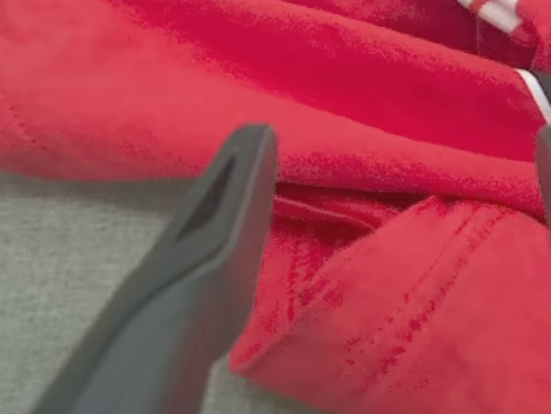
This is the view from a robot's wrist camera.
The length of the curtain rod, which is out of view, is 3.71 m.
**From the camera, how far is the spot at pixel (82, 388)? Measure in cm. Tell me briefly.**
Roughly 7.2 cm.

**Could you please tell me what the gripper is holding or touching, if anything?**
The gripper doesn't appear to be holding anything, though its finger is right by the red fabric and I can't tell whether they touch.

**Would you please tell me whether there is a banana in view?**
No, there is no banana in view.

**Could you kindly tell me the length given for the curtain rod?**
The curtain rod's length is given as 3.71 m.

**Going by depth from the camera, is the spot at pixel (98, 357) the nearer one relative to the spot at pixel (495, 242)?**
yep

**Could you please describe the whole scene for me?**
A rumpled piece of red fabric with visible stitching lies on a grey, woven-looking surface. A dark gripper finger reaches in from the lower left, and part of another dark shape shows at the right edge. There are also some white bits near the upper right corner.

**Which one is less deep in the scene, the spot at pixel (226, 225) or the spot at pixel (31, 181)? Tell me briefly.**
Closer: the spot at pixel (226, 225)

**Estimate the camera's range to the point at (401, 316). Measure in cm. Tell me briefly.**
Roughly 13.8 cm.

